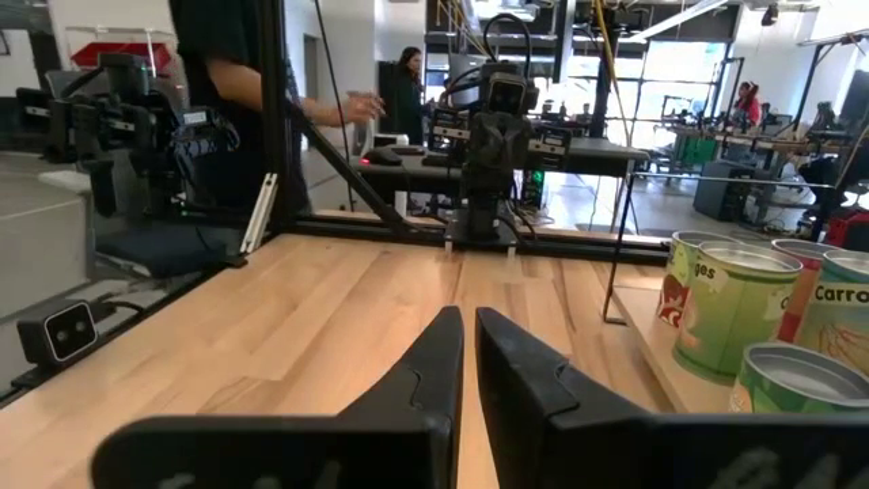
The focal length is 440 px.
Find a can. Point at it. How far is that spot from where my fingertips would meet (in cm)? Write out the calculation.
Where the fingertips would meet: pixel (475, 322), depth: about 10.9 cm
Can: pixel (747, 273), depth: about 32.3 cm
Forward = object depth - fingertip depth = 32.3 - 10.9 = 21.4 cm
Right of the fingertips: about 22.2 cm
Down from the fingertips: about 0.1 cm
Distance = sqrt(forward^2 + right^2 + down^2) = sqrt(21.4^2 + 22.2^2 + 0.1^2) = 30.8 cm
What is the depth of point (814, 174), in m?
3.785
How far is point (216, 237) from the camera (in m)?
0.745
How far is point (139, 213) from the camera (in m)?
0.813
